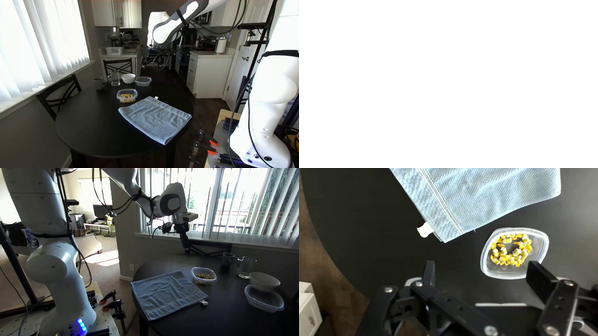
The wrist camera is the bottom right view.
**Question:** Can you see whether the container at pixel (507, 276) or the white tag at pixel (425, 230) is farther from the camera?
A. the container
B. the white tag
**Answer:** A

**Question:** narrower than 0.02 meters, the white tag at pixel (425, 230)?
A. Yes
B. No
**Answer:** B

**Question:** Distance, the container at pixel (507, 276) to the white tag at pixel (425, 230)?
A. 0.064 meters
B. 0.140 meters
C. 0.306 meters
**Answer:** C

